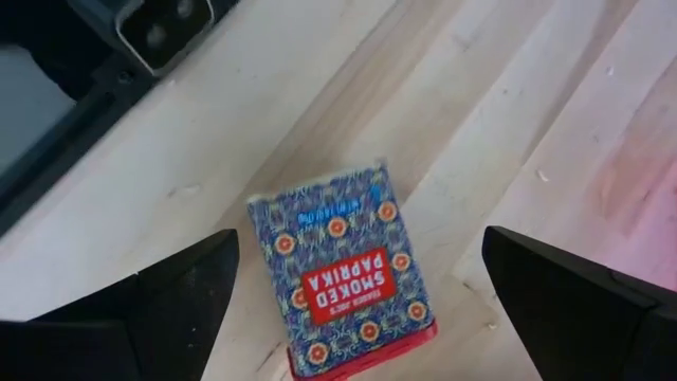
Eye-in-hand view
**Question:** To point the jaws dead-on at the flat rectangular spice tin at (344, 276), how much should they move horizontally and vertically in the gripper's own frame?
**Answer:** Left by 0.9 centimeters, down by 3.1 centimeters.

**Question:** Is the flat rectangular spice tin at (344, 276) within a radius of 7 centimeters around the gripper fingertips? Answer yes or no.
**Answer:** Yes.

